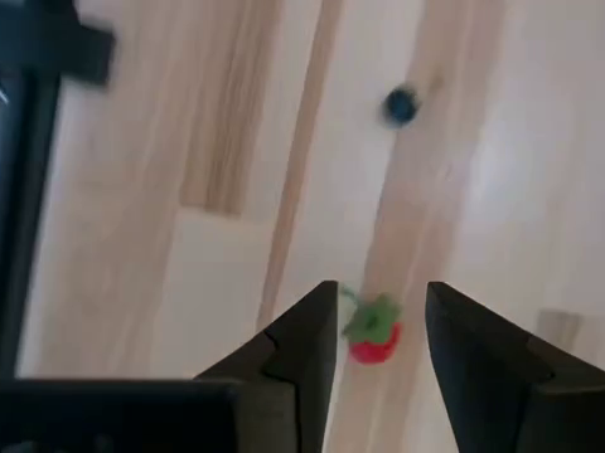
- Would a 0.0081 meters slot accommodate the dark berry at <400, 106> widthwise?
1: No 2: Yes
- 1: No
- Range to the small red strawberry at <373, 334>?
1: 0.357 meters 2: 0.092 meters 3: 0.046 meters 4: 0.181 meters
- 4: 0.181 meters
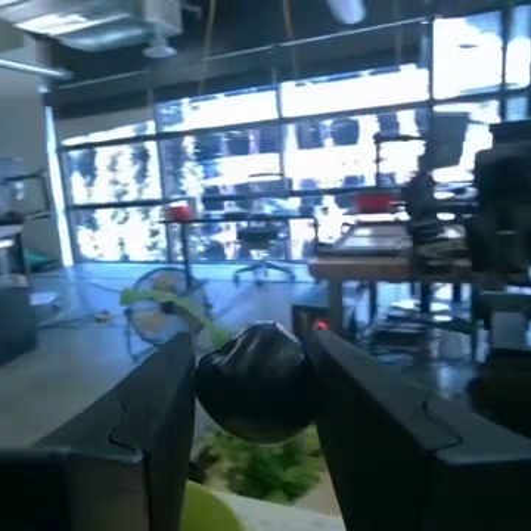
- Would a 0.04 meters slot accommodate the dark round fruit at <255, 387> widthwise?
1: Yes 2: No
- 1: Yes
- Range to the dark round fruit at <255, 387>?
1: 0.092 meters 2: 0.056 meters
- 1: 0.092 meters
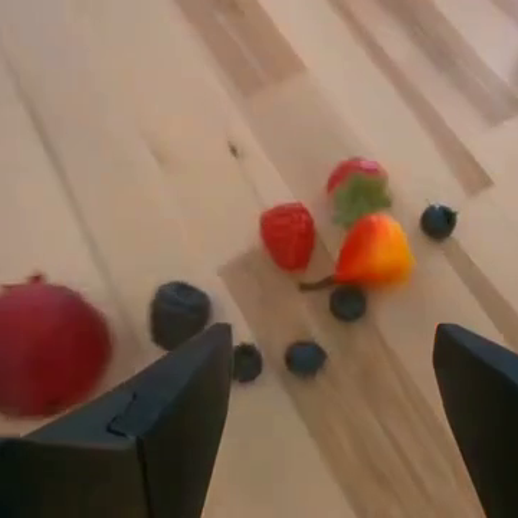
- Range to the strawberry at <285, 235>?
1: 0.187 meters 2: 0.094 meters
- 1: 0.187 meters
